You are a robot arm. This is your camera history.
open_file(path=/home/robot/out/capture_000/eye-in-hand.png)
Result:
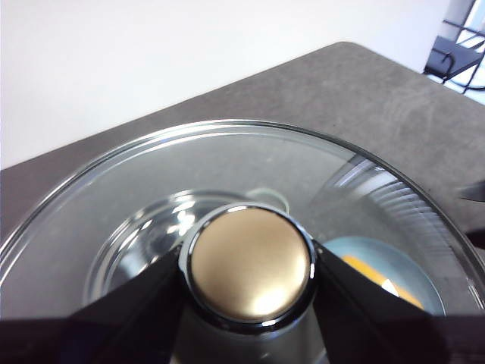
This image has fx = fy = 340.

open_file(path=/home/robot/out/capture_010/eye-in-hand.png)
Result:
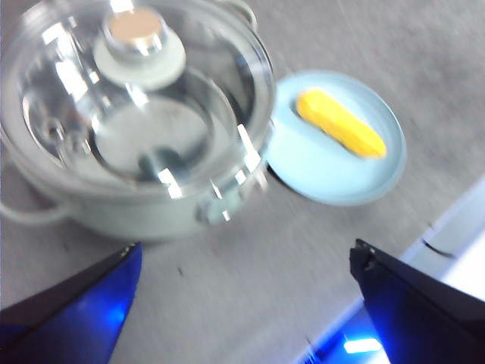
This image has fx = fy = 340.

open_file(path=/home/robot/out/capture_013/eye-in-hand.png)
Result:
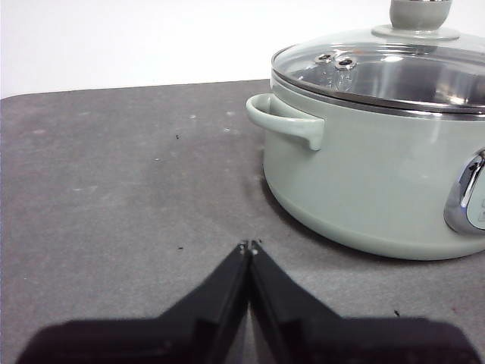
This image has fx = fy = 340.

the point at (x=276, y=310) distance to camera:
81 mm.
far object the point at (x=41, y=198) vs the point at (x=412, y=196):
The point at (x=41, y=198).
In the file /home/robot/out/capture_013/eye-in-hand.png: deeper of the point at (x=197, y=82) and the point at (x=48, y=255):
The point at (x=197, y=82).
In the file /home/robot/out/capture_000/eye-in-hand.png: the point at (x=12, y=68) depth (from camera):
595 mm.
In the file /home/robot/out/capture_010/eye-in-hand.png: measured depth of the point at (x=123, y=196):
261 mm.
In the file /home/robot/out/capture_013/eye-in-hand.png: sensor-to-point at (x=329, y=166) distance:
256 mm.
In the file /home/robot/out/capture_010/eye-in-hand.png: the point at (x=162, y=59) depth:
280 mm.
